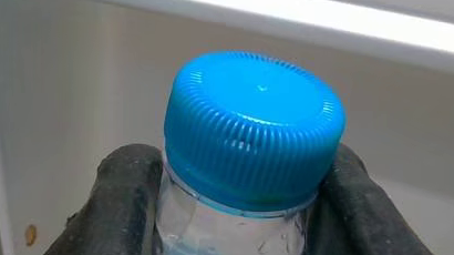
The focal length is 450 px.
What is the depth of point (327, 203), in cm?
7.7
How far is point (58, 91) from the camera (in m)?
0.22
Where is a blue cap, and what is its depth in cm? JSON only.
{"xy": [253, 129], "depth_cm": 6.9}
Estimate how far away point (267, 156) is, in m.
0.07
